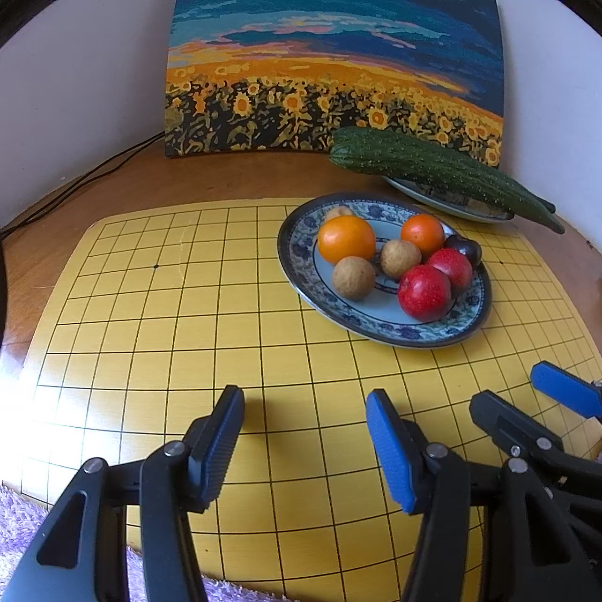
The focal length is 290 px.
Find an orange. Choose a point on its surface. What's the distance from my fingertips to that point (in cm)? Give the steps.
Where the fingertips would meet: at (304, 393), depth ≈ 13.1 cm
Orange: at (345, 235), depth ≈ 15.9 cm
Ahead = object depth - fingertip depth = 15.9 - 13.1 = 2.8 cm
Right of the fingertips ≈ 2.3 cm
Down from the fingertips ≈ -8.2 cm
Straight-line distance = √(ahead² + right² + down²) = √(2.8² + 2.3² + (-8.2)²) = 9.0 cm
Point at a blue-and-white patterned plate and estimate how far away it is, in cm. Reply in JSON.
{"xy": [376, 318], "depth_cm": 15.8}
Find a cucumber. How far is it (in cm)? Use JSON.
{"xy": [363, 151], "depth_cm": 22.1}
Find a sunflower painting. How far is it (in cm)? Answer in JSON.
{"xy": [259, 75], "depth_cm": 25.9}
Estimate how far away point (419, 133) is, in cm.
31.3
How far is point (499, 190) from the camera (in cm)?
21.7
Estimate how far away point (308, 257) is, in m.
0.182
